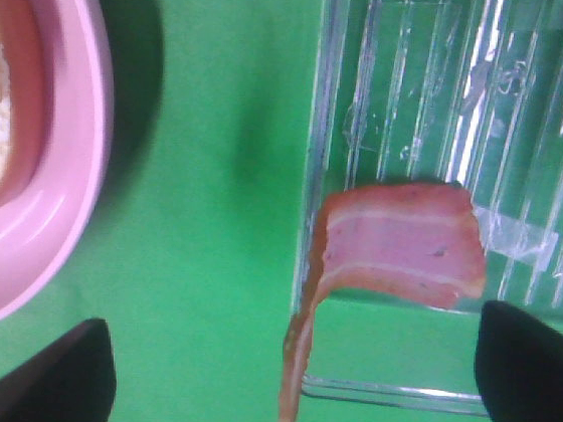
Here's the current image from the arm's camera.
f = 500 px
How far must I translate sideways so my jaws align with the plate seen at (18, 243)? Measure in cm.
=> left: 10 centimeters
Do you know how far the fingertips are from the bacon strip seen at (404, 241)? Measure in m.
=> 0.08 meters
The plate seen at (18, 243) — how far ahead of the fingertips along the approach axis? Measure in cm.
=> 8 centimeters
